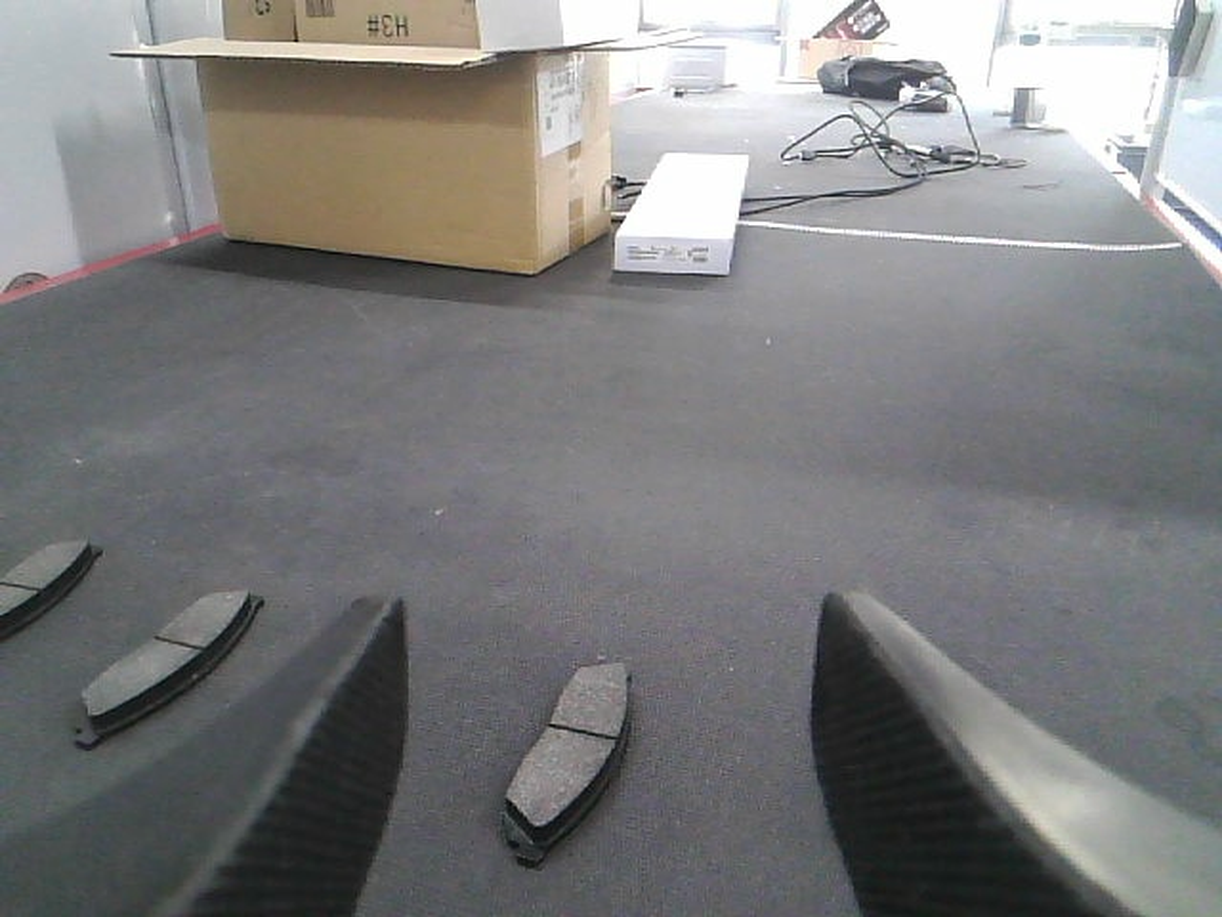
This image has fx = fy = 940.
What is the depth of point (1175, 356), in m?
0.879
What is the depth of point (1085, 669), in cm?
48.0
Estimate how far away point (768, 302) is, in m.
1.033
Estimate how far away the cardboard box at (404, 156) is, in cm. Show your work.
Physical span ≈ 50.9 cm
Endpoints: (211, 150), (610, 164)
Span in the image = √((610 - 211)² + (164 - 150)²) = 399 px
Depth = focal length · physical span / span in the image = 940 · 50.9 / 399 = 119.9 cm
